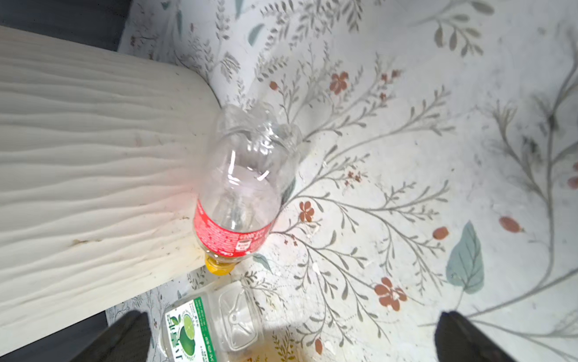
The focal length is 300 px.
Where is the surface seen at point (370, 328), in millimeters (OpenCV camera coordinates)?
(52, 87, 195)

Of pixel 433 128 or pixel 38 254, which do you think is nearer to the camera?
pixel 433 128

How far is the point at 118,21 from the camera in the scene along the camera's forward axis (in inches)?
18.91

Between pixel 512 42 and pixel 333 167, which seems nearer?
pixel 512 42

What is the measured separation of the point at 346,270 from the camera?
0.20m

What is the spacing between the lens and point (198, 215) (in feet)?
0.71

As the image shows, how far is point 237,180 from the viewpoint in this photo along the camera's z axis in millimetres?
184

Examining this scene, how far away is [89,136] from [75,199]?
0.128ft

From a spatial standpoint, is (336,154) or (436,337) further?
(336,154)

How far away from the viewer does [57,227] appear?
186mm

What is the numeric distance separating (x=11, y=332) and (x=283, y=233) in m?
0.18

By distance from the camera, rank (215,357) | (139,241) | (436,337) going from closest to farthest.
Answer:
(436,337), (139,241), (215,357)

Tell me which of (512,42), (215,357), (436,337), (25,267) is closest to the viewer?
(436,337)

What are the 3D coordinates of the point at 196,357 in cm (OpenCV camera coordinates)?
(-8.6, 15.1, 28.8)

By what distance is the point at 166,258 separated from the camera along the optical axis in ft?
0.85

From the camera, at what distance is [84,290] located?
21.7 cm

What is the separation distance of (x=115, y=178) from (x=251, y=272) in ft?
0.46

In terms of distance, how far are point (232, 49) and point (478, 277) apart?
24.6cm

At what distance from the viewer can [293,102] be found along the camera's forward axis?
22.0 centimetres

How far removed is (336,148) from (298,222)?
6.5cm

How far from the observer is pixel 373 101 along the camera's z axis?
0.17 m

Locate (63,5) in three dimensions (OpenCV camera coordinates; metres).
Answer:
(-0.332, -0.244, 0.426)

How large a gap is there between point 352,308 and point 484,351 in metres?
0.14
